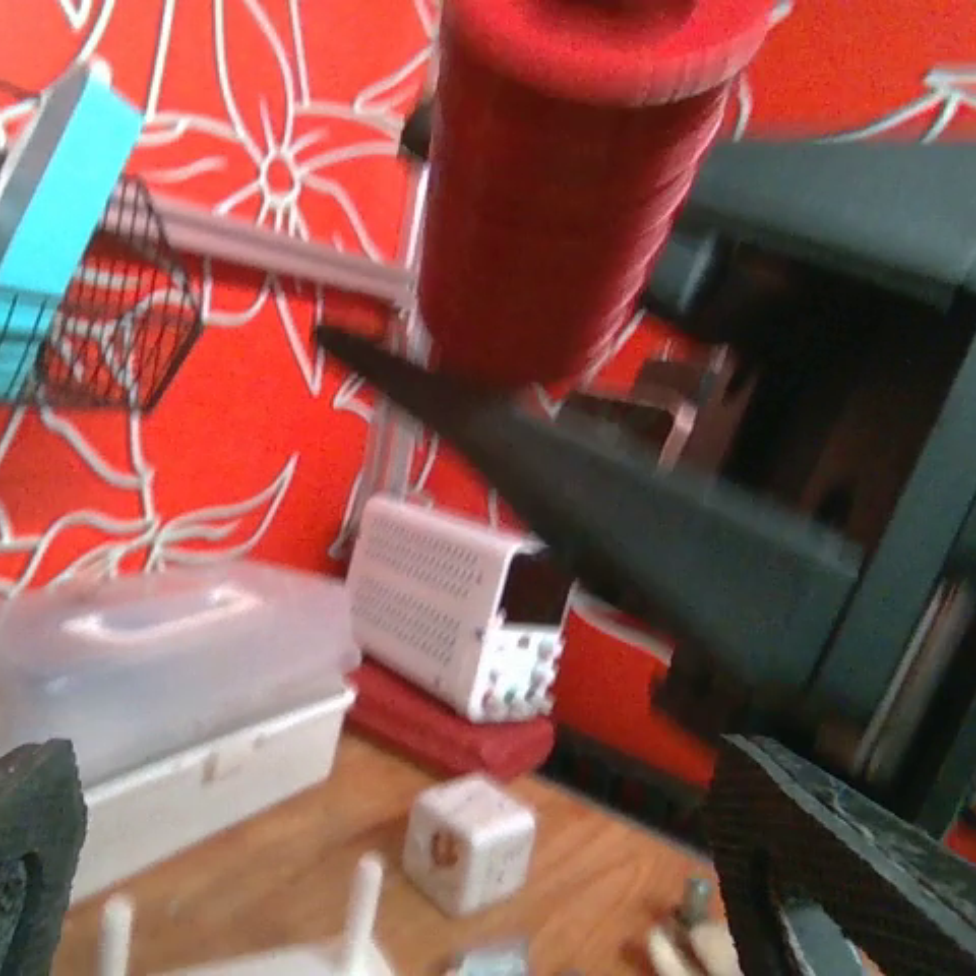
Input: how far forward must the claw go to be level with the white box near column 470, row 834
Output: Around 25.9cm.
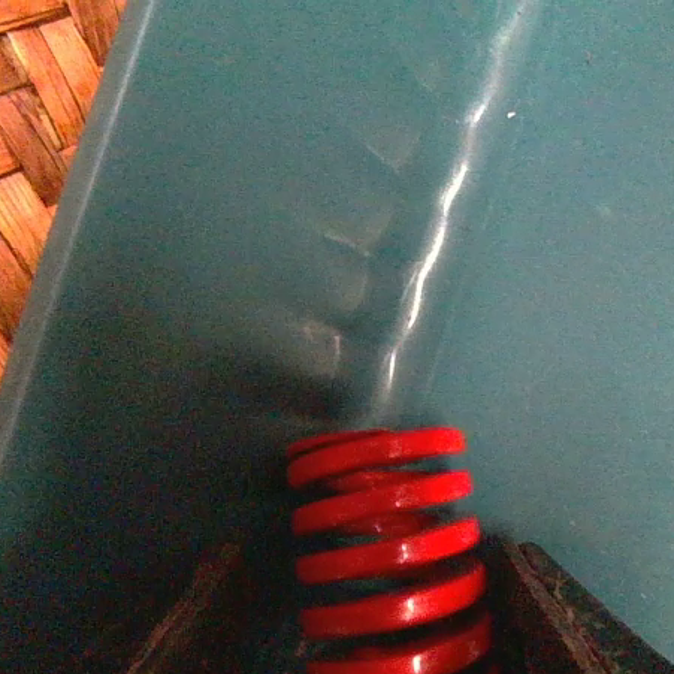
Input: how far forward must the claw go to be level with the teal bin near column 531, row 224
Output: Around 2.8cm.
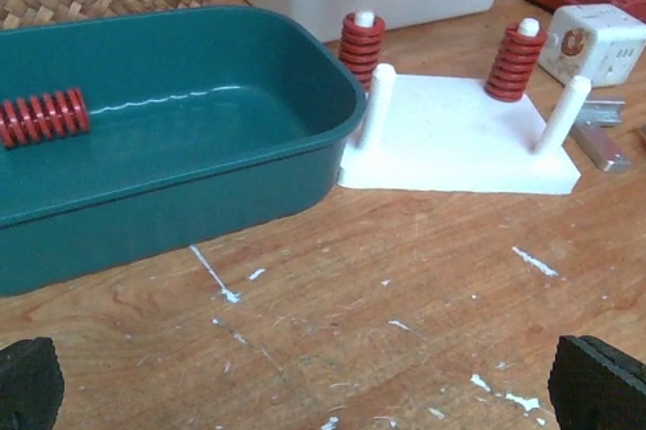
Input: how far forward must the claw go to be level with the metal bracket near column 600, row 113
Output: Around 31.6cm.
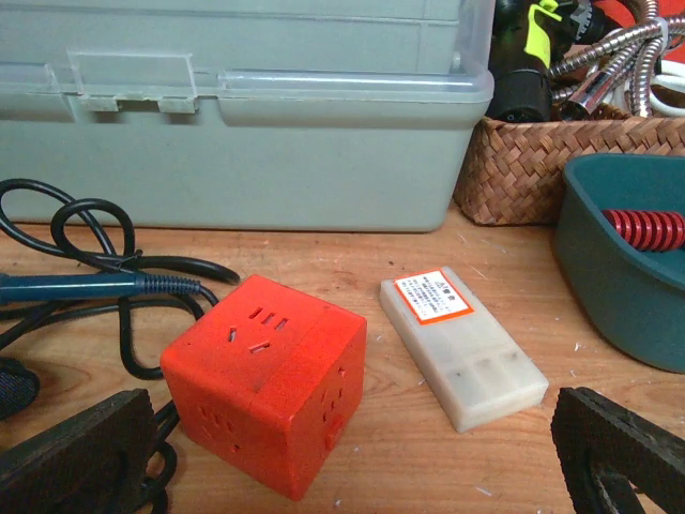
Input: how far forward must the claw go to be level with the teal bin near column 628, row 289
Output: Around 11.5cm.
